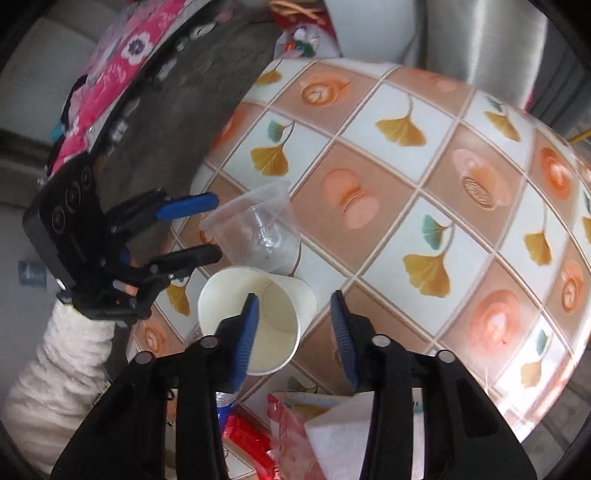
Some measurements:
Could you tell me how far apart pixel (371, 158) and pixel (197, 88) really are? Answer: about 136.0 cm
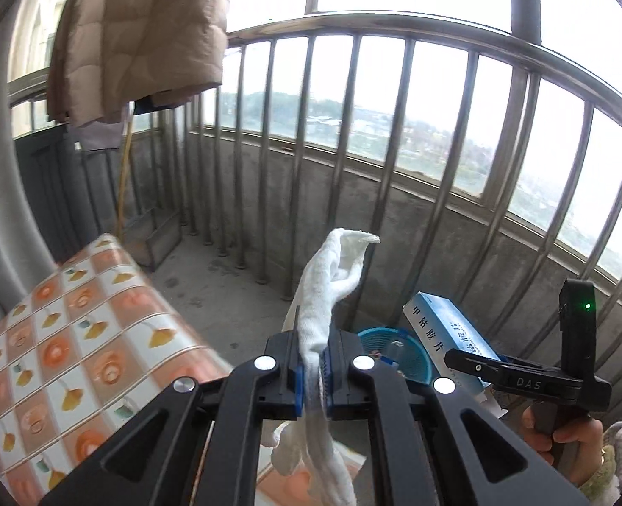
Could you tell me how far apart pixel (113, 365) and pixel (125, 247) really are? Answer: about 109.9 cm
